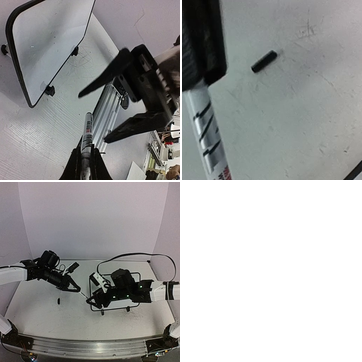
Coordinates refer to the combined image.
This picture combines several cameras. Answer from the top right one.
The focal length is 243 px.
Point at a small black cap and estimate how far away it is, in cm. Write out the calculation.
Pixel: (262, 60)
Opposite edges: (252, 71), (276, 52)
Size in pixels = sqrt((276 - 252)^2 + (71 - 52)^2) = 31 px
True size ≈ 4.6 cm
Depth = focal length * true size / size in pixels = 243 * 4.6 / 31 = 36.1 cm
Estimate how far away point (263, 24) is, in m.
0.39
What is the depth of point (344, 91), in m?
0.30
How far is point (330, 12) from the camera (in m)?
0.38
